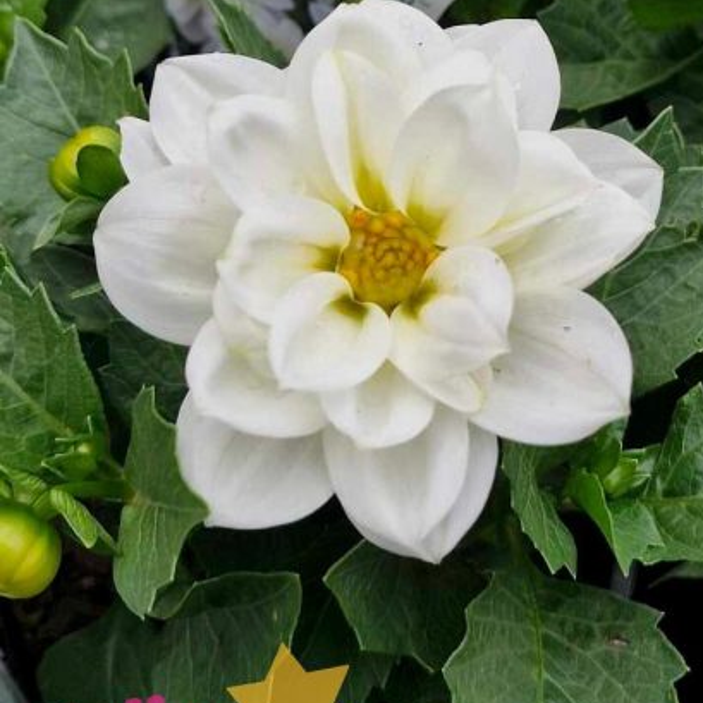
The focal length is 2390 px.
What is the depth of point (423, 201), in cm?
40.1
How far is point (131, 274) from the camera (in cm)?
39.7
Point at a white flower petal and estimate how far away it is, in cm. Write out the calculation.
Location: (164, 250)
Opposite edges: (155, 336), (174, 165)
Size in the image = sqrt((174 - 155)^2 + (336 - 165)^2) = 172 px
Physical size: about 2.8 cm
Distance = focal length * physical size / size in the image = 2390 * 2.8 / 172 = 38.9 cm
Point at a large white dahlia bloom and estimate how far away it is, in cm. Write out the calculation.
Location: (373, 267)
Opposite edges: (198, 489), (549, 45)
Size in the image = sqrt((549 - 198)^2 + (489 - 45)^2) = 566 px
Physical size: about 9.3 cm
Distance = focal length * physical size / size in the image = 2390 * 9.3 / 566 = 39.3 cm
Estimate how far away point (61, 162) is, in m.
0.47
